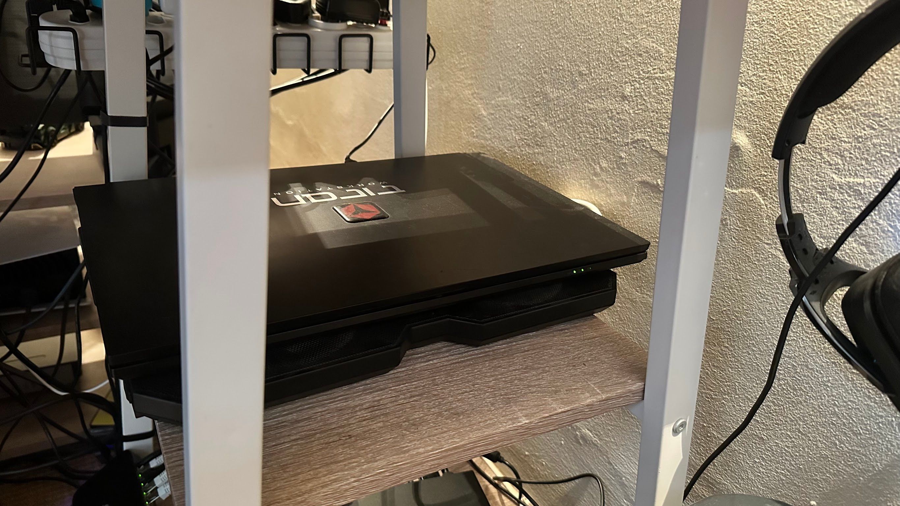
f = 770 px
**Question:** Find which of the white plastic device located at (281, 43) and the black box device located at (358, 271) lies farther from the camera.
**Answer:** the white plastic device

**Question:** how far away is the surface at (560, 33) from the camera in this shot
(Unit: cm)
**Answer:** 70.0 centimetres

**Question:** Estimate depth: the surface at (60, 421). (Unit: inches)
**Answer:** 36.5 inches

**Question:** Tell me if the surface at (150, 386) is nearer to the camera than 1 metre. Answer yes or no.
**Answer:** yes

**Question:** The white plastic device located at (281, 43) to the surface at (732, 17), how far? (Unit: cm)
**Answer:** 37.6 centimetres

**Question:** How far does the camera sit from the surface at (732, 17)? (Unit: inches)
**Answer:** 16.2 inches

